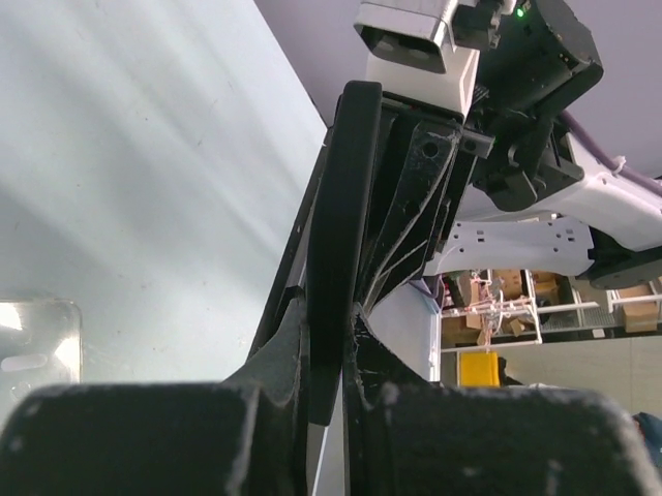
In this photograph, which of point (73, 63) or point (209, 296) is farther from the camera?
point (209, 296)

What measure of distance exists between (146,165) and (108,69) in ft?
0.265

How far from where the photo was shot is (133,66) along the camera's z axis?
350 millimetres

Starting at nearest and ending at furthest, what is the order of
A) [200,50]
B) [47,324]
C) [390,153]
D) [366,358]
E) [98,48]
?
[366,358] < [390,153] < [47,324] < [98,48] < [200,50]

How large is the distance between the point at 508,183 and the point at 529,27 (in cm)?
11.2

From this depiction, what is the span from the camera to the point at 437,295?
92.3cm

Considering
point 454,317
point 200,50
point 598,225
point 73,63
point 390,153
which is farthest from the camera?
point 454,317

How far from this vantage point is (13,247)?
0.806ft

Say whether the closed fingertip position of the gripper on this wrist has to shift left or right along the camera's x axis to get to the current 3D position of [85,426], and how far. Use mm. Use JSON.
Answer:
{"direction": "left", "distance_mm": 18}

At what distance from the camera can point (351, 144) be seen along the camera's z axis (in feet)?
0.334

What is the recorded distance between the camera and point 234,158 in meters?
0.447

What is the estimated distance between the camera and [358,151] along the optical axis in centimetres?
10.1

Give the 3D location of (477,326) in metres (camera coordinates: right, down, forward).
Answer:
(0.899, 0.473, 2.539)

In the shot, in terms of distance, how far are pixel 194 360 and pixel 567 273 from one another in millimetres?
421

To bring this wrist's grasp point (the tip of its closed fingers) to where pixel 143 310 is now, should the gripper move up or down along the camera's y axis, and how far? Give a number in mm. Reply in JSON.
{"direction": "down", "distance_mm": 29}

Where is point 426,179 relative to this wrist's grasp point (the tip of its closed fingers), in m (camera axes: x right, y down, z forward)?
(0.050, -0.056, 0.064)

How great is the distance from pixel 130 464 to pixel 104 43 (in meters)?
0.393

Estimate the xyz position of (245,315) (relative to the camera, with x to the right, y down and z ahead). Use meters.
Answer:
(-0.092, 0.067, 0.418)

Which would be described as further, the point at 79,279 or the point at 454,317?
the point at 454,317

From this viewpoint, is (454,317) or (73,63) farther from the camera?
(454,317)

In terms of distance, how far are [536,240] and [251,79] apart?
1.302 ft

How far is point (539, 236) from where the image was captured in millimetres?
469

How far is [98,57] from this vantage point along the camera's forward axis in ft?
1.056

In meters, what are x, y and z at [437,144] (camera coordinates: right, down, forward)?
(0.052, -0.055, 0.206)

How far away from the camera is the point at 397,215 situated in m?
0.222

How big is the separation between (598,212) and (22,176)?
1.522 ft

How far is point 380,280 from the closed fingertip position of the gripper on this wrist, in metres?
0.098
